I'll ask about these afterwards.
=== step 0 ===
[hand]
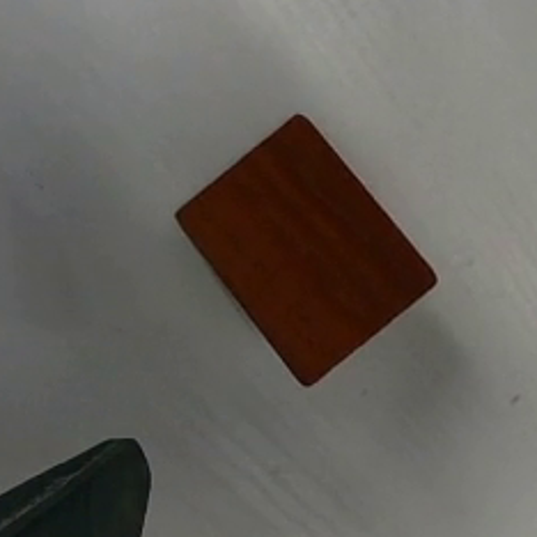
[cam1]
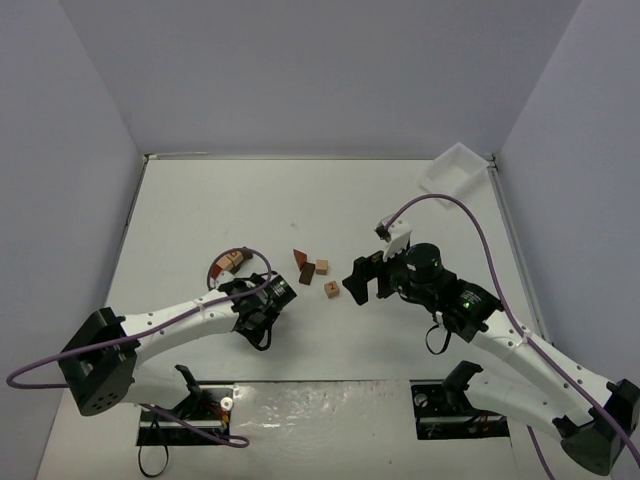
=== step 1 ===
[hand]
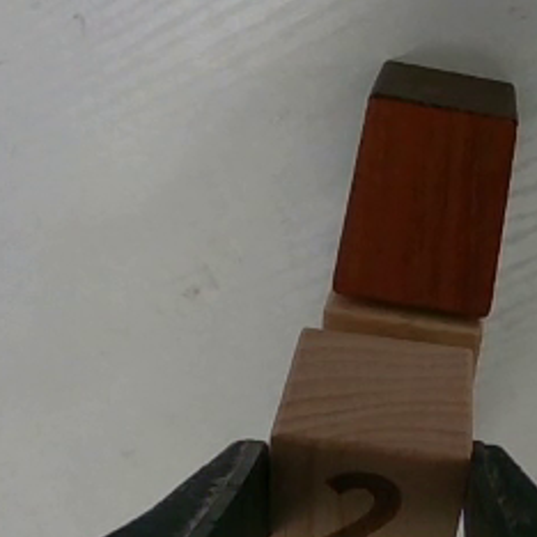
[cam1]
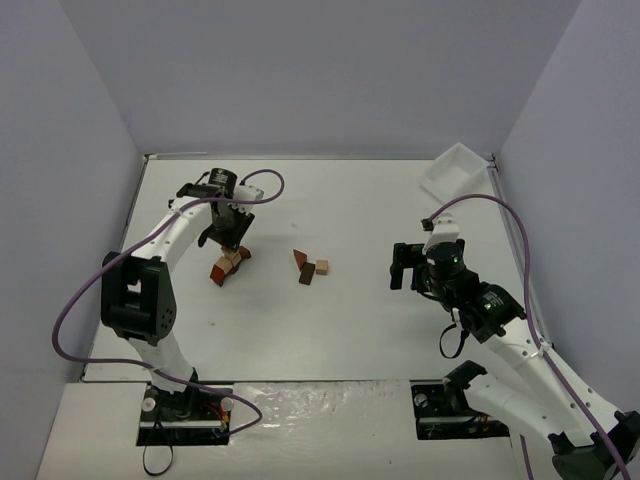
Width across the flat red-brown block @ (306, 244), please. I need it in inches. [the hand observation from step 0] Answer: 1.5
